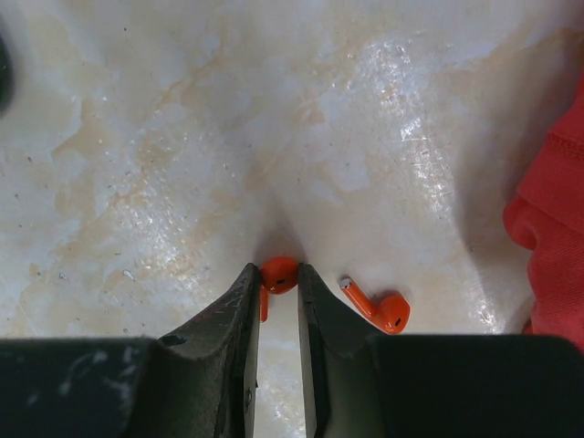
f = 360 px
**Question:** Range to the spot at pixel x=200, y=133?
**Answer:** 0.131 m.

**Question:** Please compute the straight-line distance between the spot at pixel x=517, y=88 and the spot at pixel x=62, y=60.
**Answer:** 0.158 m.

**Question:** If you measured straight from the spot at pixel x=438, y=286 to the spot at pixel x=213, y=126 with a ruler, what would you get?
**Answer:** 0.113 m.

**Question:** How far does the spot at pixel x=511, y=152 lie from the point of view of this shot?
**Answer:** 0.130 m.

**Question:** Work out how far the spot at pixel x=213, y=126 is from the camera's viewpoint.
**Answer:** 0.130 m.

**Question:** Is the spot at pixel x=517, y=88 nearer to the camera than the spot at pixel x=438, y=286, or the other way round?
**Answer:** The spot at pixel x=517, y=88.

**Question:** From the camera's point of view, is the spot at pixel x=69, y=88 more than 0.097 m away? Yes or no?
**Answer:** Yes.

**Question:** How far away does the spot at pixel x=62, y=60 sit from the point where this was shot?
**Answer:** 0.123 m.

